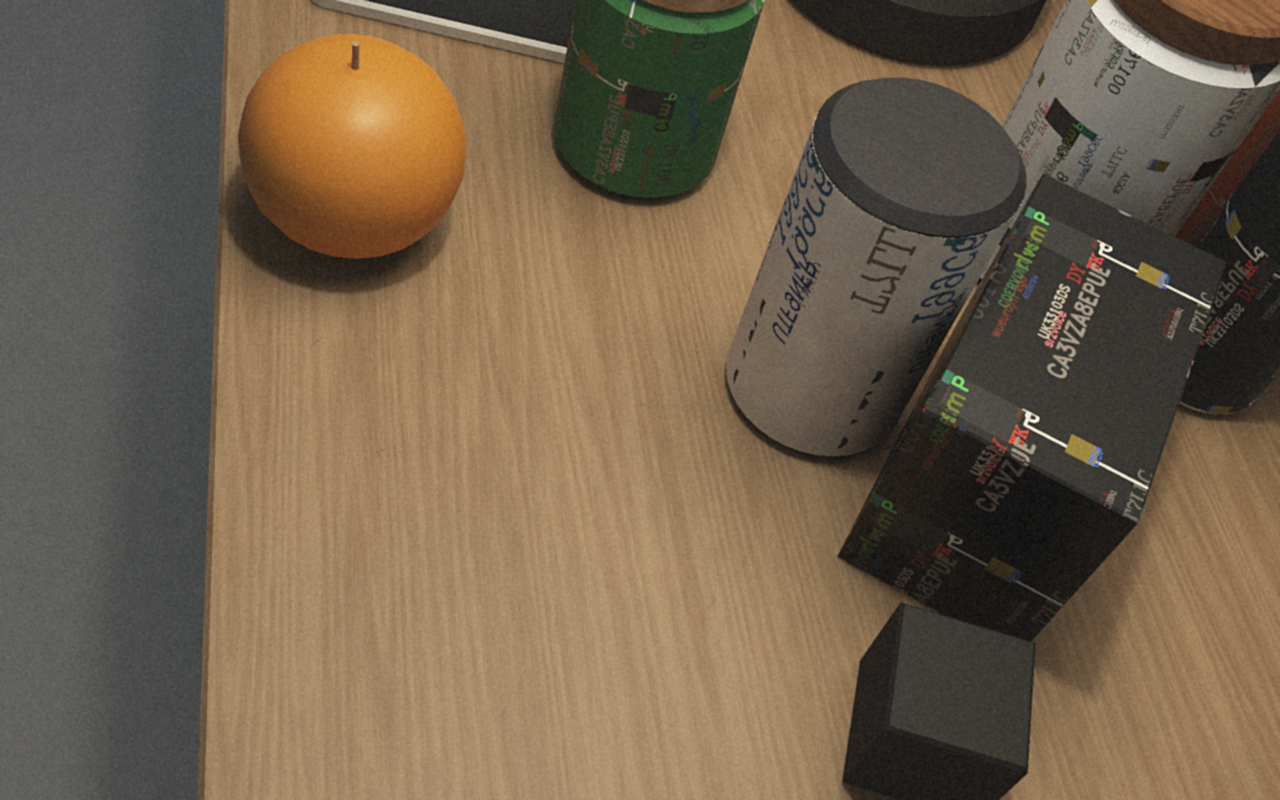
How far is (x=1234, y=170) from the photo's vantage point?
524 millimetres

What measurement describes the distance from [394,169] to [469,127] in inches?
4.13

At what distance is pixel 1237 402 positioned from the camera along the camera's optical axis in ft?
1.71

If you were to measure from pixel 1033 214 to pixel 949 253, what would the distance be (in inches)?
2.74

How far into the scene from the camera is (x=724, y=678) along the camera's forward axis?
427mm

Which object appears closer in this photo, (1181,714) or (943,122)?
(943,122)

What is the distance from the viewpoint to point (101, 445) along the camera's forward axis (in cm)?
143.5

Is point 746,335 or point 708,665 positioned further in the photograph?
point 746,335

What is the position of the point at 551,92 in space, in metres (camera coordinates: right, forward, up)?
(-0.037, 0.572, 0.128)

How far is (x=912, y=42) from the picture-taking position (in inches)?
24.15

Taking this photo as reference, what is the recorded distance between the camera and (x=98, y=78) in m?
1.74

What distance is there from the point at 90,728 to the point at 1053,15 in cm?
104.1

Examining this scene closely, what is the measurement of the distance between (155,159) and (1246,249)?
146.9 centimetres

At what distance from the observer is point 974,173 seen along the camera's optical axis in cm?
40.2

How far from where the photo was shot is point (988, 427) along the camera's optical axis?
15.51 inches

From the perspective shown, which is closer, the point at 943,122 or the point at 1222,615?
the point at 943,122

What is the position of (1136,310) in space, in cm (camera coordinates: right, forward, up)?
(15.6, 43.3, 2.8)
